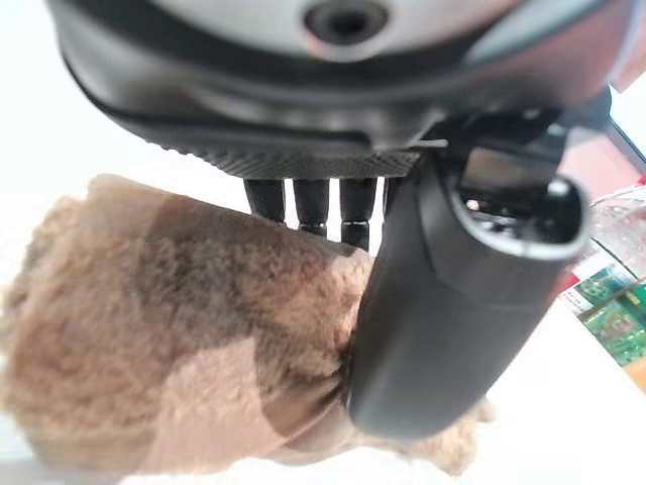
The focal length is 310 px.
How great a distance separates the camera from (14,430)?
85 millimetres

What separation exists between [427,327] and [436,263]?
18mm

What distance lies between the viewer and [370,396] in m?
0.089

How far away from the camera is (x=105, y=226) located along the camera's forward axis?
0.088m

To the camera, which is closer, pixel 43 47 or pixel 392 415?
pixel 392 415

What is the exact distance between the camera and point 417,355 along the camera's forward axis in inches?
2.99

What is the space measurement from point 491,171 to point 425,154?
0.014m

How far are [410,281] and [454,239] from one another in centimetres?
1.6

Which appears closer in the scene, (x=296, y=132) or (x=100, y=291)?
(x=296, y=132)

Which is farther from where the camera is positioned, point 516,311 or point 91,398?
point 91,398

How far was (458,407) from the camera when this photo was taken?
82 millimetres

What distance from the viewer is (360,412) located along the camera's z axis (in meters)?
0.093

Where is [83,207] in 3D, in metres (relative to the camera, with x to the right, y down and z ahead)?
(-0.073, -0.014, 0.088)

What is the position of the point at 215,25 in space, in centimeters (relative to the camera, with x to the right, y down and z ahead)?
(-1.7, -3.2, 4.3)

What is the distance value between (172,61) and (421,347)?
0.075 meters

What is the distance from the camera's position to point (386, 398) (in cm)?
8.7

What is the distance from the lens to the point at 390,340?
80 mm
